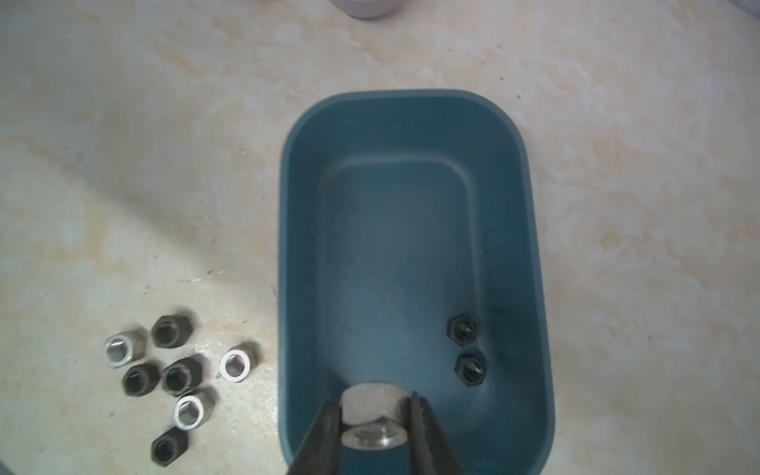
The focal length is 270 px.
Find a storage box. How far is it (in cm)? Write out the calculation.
Pixel: (296, 246)
Edges: (278, 282), (542, 282)
Apparent span = 542 - 278 = 264 px
Real span ≈ 16.3 cm
Distance from the camera = focal length × real span / apparent span = 270 × 16.3 / 264 = 16.7 cm
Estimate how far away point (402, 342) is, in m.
0.222
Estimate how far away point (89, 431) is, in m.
0.217
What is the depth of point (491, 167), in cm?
21.0
